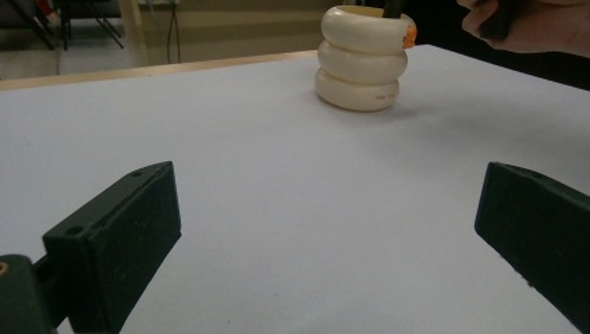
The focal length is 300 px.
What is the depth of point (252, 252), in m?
0.18
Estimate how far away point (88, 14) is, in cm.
280.8
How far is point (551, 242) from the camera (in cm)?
7.1
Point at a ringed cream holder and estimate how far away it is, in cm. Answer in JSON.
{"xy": [361, 52], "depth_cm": 31.1}
